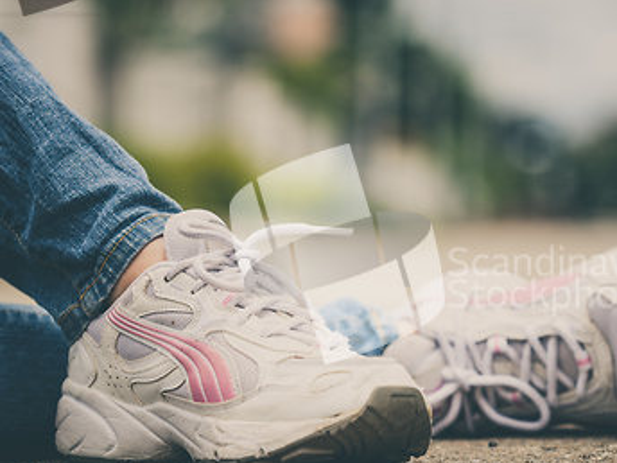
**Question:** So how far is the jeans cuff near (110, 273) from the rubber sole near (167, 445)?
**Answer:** 130 mm

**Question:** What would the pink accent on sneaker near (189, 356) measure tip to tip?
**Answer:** 103 mm

